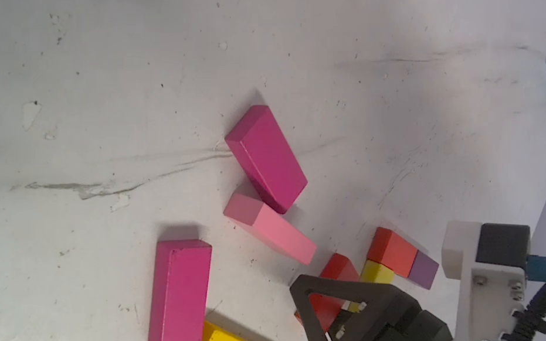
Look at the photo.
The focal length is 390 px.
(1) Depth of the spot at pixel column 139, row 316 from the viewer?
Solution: I'd say 20.8 centimetres.
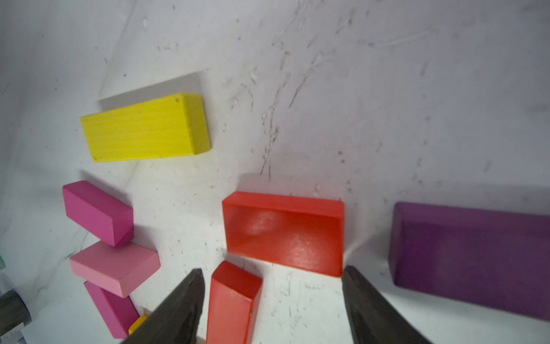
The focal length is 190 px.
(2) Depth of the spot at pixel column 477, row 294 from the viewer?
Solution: I'd say 6.7 centimetres.
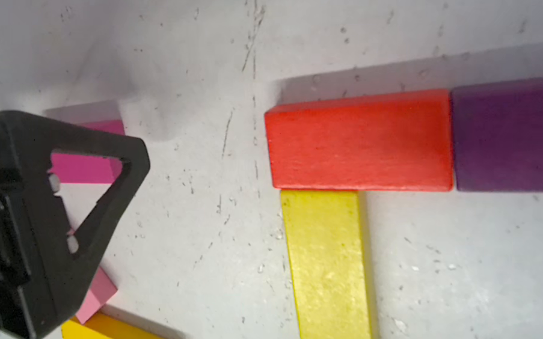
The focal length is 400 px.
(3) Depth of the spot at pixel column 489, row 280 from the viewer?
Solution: I'd say 16.4 centimetres.
